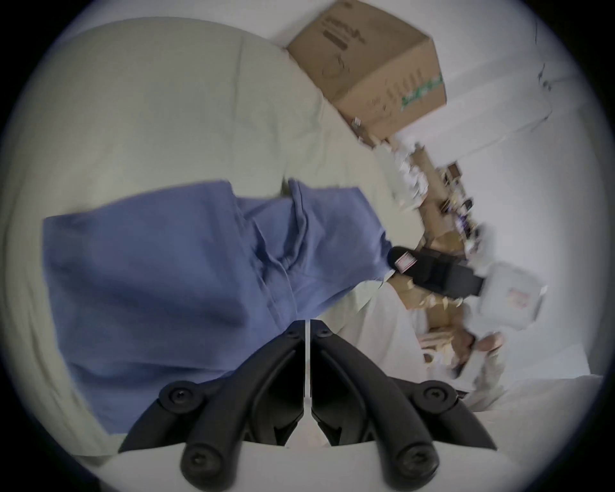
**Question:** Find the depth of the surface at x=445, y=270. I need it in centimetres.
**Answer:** Depth: 16.2 centimetres.

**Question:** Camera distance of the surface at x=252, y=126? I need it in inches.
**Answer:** Maybe 8.7 inches.

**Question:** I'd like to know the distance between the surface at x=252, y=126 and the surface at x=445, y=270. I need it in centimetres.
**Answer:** Looks like 31.3 centimetres.

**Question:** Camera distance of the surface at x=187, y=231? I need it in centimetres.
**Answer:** Roughly 12.3 centimetres.

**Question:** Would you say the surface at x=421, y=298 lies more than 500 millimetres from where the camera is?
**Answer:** yes

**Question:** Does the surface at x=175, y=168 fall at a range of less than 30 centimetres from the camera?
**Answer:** yes

